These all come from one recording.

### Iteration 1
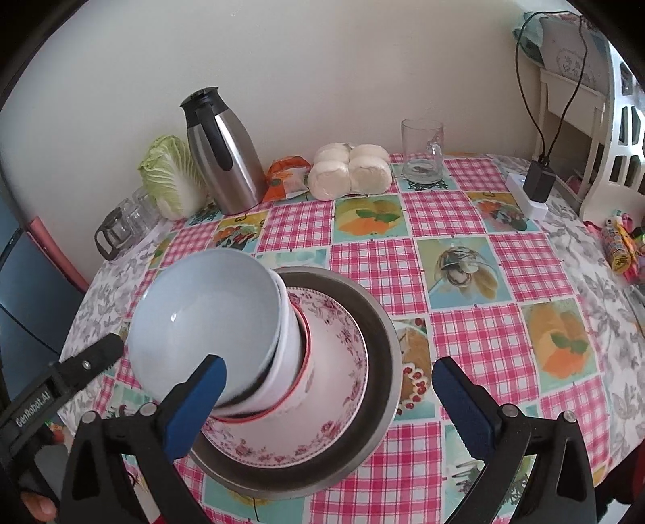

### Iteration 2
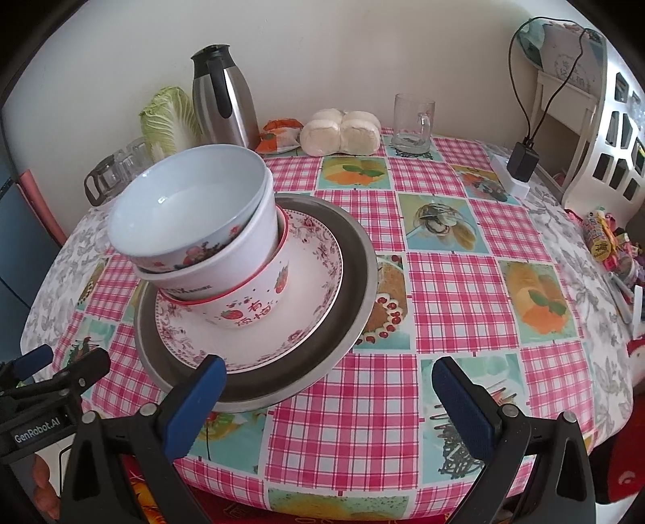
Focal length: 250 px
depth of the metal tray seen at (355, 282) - 18.8 centimetres
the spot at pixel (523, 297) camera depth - 23.0 centimetres
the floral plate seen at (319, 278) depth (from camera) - 22.0 centimetres
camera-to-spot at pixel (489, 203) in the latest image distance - 32.8 centimetres
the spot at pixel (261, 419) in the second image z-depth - 18.3 centimetres
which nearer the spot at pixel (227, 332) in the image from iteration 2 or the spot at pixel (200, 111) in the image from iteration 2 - The spot at pixel (227, 332) in the image from iteration 2
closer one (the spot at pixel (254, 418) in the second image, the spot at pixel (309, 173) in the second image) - The spot at pixel (254, 418) in the second image
